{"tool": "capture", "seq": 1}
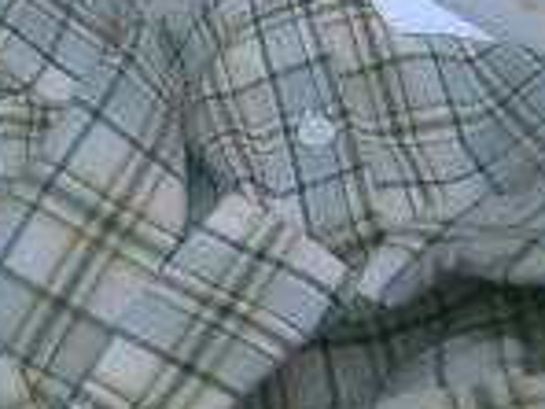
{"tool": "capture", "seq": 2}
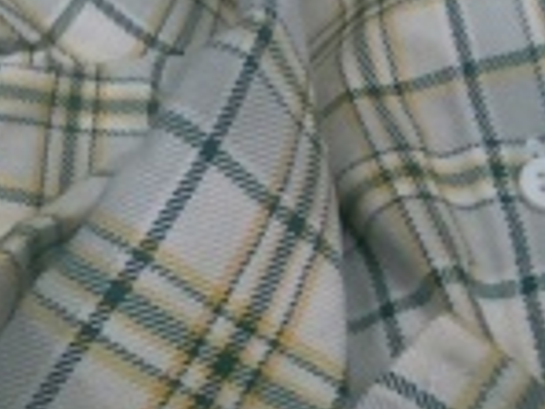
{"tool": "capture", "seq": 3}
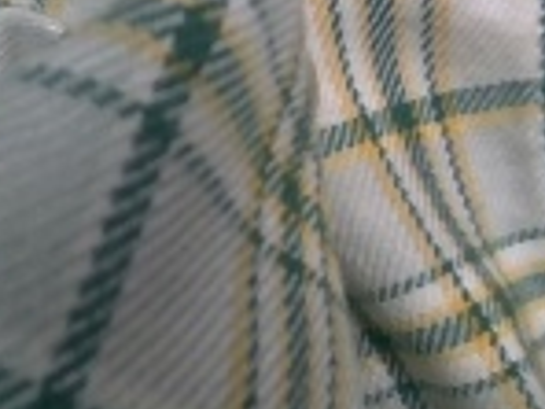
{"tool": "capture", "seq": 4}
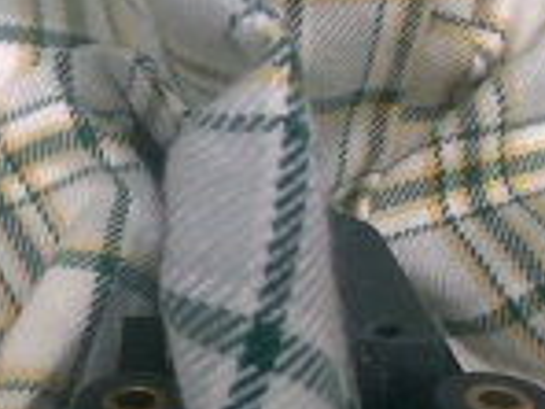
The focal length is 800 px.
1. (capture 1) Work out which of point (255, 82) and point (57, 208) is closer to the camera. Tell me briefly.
Going with point (57, 208).
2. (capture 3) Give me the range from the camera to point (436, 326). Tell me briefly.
I'd say 3.2 inches.
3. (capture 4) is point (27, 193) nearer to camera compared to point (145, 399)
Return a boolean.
False
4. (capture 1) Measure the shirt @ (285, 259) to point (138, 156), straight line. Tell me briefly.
Roughly 1.8 inches.
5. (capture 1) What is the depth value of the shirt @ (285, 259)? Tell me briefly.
Its depth is about 7.3 inches.
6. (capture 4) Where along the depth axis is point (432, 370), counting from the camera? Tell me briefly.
The camera is 3.1 inches from point (432, 370).
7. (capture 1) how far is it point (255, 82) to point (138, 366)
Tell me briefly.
Around 3.8 inches, point to point.
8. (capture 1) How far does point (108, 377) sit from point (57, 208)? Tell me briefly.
1.7 inches or so.
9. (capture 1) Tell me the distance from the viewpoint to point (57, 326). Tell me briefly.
It's about 7.2 inches away.
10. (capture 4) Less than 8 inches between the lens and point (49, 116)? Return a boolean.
True
